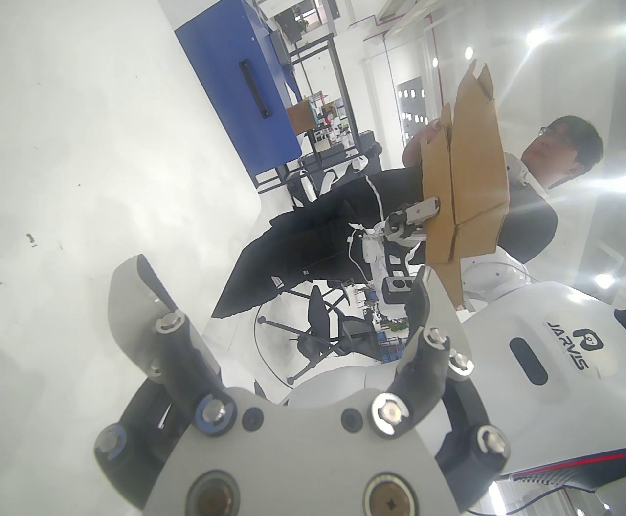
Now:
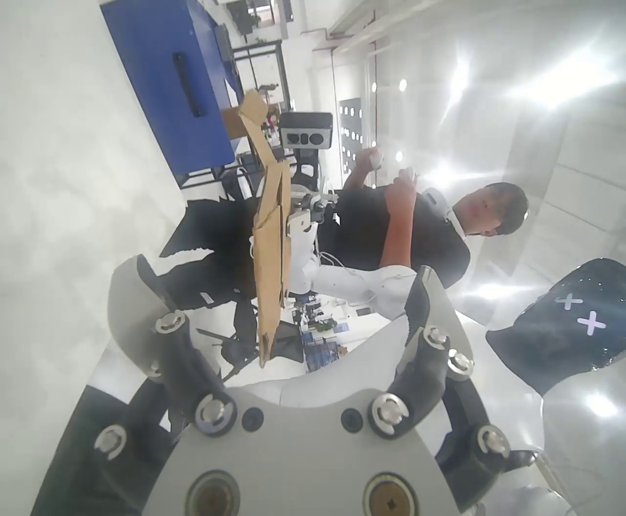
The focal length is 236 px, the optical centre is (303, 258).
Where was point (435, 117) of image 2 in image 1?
[512, 80]
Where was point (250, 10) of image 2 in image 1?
[297, 17]
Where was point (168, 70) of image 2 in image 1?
[237, 78]
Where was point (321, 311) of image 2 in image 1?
[393, 310]
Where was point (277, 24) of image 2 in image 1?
[324, 24]
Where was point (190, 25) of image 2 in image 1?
[251, 31]
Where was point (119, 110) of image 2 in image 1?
[201, 120]
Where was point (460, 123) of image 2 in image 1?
[545, 83]
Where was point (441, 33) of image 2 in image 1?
out of view
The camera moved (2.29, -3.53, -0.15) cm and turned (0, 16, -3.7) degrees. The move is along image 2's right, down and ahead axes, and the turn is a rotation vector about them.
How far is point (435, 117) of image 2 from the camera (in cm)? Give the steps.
Match in image 1: (512, 80)
Lens distortion: too large to triangulate
Estimated depth ≈ 530.1 cm
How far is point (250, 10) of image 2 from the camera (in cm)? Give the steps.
Match in image 1: (297, 17)
Lens distortion: too large to triangulate
Estimated depth ≈ 513.7 cm
